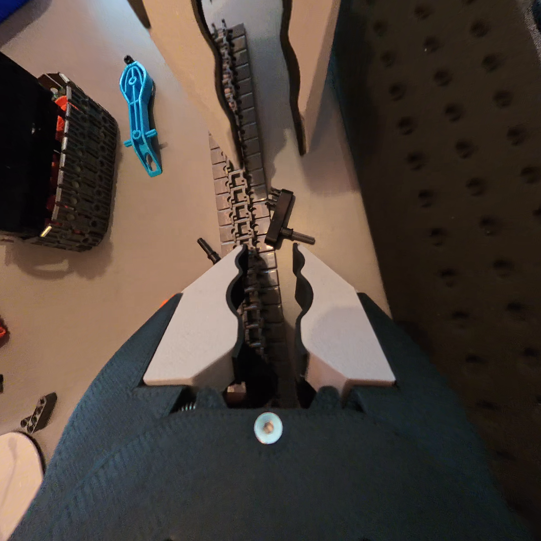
Estimate the distance that separates the small black peg at pixel (208, 250) and the dark studded board at pixel (453, 204). Answer in millimetres. Just the number.
148
Any idea how far the point at (388, 152) is from the pale table at pixel (164, 222) (millimetres)? Just the number.
161
Could you check which is nearer to the camera, the small black peg at pixel (208, 250) or the dark studded board at pixel (453, 204)?
dark studded board
If you measured from the camera, how much farther would the point at (112, 330) be than the point at (535, 105) (millimetres)? Just the number.
65
What's the z-distance of the pale table at pixel (164, 222) from the camera (millimetres)? Just the number.
178
How far away does the point at (388, 152) sit from the point where this was shot (millimetres)? Just the number.
129
